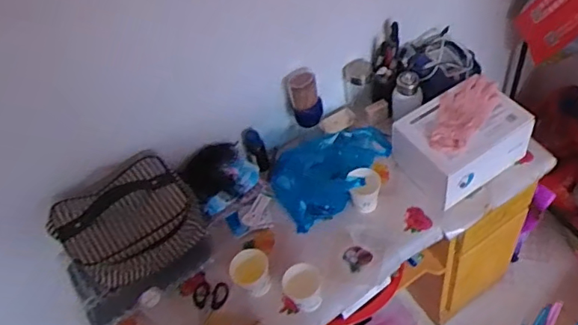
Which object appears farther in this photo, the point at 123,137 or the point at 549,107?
the point at 549,107

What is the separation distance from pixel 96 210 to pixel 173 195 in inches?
4.88

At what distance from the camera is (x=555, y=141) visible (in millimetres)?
1522

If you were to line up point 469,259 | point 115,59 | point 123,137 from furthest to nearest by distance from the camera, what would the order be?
point 469,259 > point 123,137 > point 115,59

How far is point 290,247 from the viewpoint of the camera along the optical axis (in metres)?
1.091

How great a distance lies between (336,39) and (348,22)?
5.1cm

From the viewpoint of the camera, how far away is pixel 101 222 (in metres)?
0.947

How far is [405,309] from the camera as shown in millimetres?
1546

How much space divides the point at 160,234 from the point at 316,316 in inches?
12.64

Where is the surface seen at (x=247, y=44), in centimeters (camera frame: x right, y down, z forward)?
(-7.6, -22.7, 102.7)

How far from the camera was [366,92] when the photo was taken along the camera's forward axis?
120.9cm

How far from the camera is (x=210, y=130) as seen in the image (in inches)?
44.15

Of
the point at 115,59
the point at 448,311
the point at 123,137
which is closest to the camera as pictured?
the point at 115,59

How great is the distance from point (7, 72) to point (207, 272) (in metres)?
0.534

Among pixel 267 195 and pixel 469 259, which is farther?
pixel 469 259

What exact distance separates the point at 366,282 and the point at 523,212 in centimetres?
48.2

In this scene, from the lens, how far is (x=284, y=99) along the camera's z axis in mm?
1165

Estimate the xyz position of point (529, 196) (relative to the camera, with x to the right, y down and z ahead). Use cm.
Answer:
(57.1, 8.2, 116.9)

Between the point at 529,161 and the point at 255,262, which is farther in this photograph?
the point at 529,161

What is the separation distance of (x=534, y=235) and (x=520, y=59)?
1.849 ft

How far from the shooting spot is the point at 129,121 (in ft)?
3.167

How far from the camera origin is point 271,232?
1114 millimetres

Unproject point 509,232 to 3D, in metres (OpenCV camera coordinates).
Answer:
(0.570, 0.181, 1.277)
